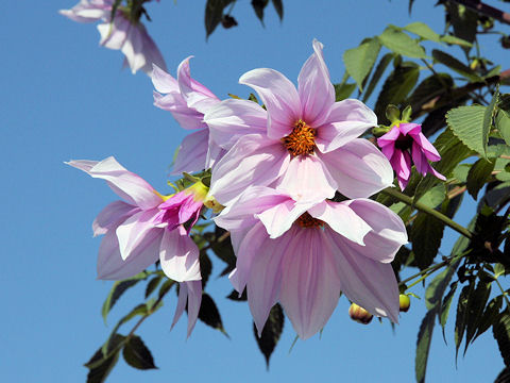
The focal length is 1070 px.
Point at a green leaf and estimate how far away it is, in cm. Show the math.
Pixel: (462, 315)
Endpoints: (456, 359), (471, 280)
Size in pixels = sqrt((471 - 456)**2 + (359 - 280)**2) = 80 px
Real size ~ 6.5 cm
Depth = focal length * real size / size in pixels = 1070 * 6.5 / 80 = 86.9 cm
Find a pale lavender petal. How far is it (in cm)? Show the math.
Pixel: (308, 281)
Endpoints: (308, 228), (309, 336)
Size in pixels = sqrt((309 - 308)**2 + (336 - 228)**2) = 108 px
Real size ~ 7.8 cm
Depth = focal length * real size / size in pixels = 1070 * 7.8 / 108 = 77.3 cm
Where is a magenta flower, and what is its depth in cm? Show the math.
Pixel: (312, 256)
Endpoints: (215, 220), (391, 267)
Size in pixels = sqrt((391 - 215)**2 + (267 - 220)**2) = 182 px
Real size ~ 12.8 cm
Depth = focal length * real size / size in pixels = 1070 * 12.8 / 182 = 75.3 cm
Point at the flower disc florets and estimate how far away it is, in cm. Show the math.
Pixel: (301, 139)
Endpoints: (291, 154), (309, 127)
Size in pixels = sqrt((309 - 291)**2 + (154 - 127)**2) = 32 px
Real size ~ 2.3 cm
Depth = focal length * real size / size in pixels = 1070 * 2.3 / 32 = 76.9 cm
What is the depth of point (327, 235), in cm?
76.2
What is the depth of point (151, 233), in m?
0.79
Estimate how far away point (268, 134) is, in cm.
73.1
